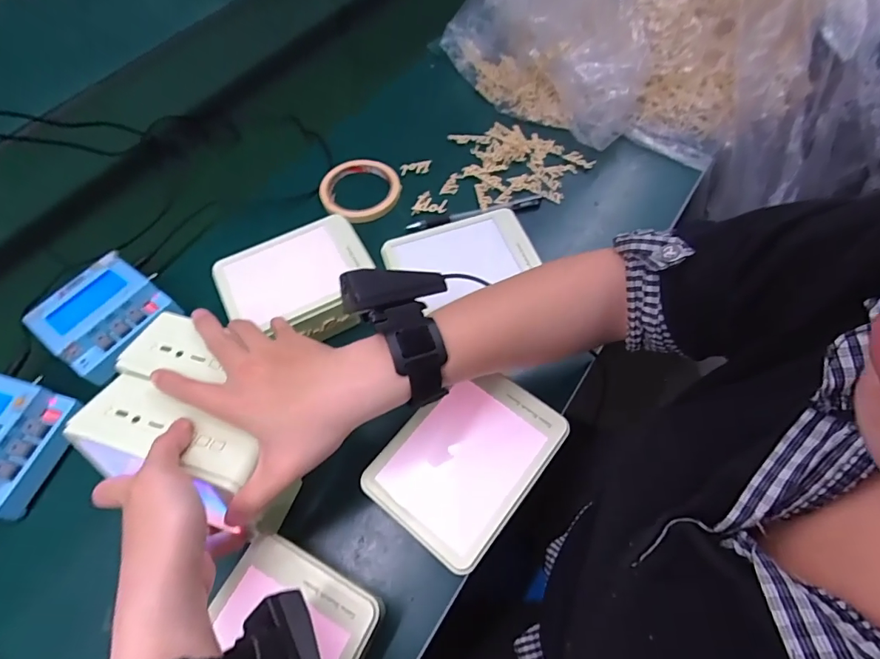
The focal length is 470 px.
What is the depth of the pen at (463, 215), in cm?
53.6
